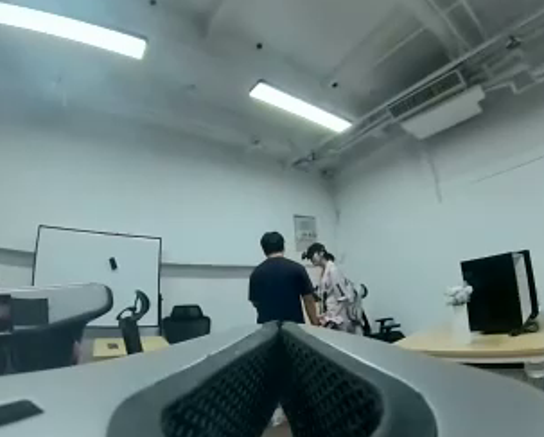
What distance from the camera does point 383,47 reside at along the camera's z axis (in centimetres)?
248.5

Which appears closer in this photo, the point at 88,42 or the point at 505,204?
the point at 88,42

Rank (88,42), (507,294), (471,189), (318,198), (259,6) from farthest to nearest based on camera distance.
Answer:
(318,198) > (471,189) > (259,6) > (88,42) > (507,294)

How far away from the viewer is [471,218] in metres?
2.739

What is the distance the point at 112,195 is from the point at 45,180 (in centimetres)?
75.3

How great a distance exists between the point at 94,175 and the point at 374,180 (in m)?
3.822

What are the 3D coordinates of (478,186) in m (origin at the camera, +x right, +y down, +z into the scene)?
(2.406, -0.340, 2.675)

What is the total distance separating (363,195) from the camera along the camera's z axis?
417.0cm

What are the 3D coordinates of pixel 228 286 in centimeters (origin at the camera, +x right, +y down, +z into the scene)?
(-55.2, 87.8, 343.1)

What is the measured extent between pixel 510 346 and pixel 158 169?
359.8 cm

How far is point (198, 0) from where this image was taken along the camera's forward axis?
76.10 inches

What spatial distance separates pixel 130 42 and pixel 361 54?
2329 mm

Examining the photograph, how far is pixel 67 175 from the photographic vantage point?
2.569m

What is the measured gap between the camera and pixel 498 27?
6.652 feet

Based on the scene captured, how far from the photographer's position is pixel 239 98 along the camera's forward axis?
3.183m

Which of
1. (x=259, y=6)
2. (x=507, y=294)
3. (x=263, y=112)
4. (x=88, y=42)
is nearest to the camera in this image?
(x=507, y=294)

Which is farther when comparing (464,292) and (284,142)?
(284,142)

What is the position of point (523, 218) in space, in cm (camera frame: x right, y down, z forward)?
(263.9, 5.2, 223.1)

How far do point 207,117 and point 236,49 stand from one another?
3.427 feet

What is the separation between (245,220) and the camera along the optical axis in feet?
12.159

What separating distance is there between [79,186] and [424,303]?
434.5cm

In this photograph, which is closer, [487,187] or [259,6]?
[259,6]

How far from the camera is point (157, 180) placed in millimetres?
3143
